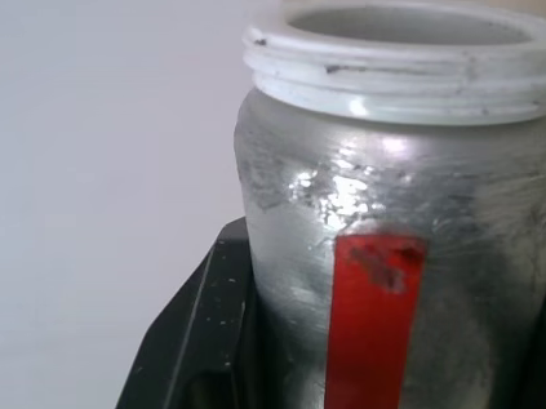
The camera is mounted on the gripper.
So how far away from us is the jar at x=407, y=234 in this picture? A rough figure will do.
5 cm.
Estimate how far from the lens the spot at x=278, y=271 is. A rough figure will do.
6 cm.
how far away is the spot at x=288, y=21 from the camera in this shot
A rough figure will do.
7 cm.
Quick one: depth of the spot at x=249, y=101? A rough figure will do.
6 cm.
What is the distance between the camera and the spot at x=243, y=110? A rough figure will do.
7 cm.
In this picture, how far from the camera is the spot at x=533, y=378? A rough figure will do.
6 cm.
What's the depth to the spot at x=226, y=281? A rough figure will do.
7 cm.
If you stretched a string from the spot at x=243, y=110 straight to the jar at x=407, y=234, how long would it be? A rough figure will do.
3 cm.
